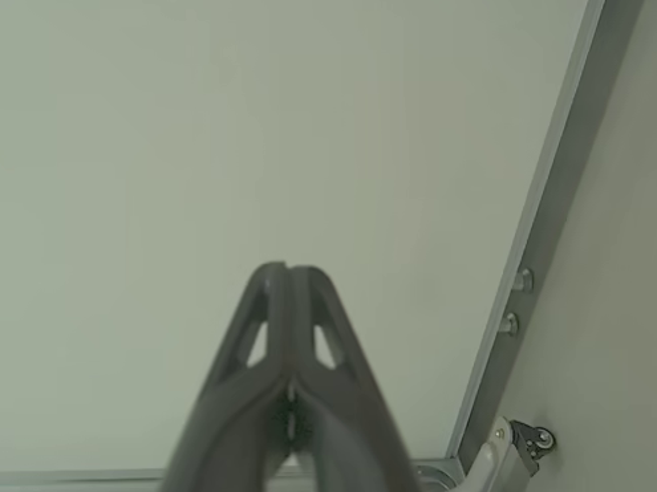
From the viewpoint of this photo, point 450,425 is 45 in away.
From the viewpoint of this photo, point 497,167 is 34 in away.
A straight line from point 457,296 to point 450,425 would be 11 in long.
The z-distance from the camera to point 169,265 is 34 in.
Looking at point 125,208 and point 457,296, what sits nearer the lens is point 125,208.
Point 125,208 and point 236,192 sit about 6 in from each other.
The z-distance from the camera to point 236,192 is 33 in.
